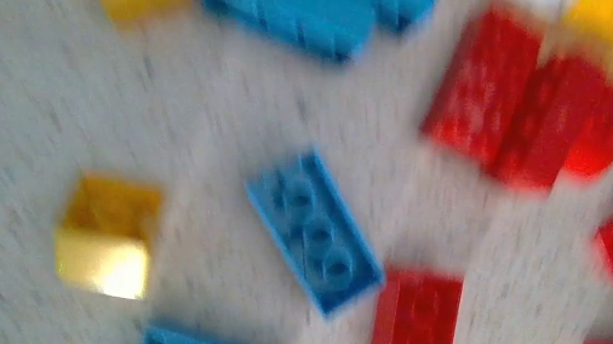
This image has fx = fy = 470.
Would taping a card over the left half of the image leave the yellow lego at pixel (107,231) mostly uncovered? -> no
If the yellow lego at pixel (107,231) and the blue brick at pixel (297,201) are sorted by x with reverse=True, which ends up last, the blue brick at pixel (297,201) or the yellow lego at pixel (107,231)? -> the yellow lego
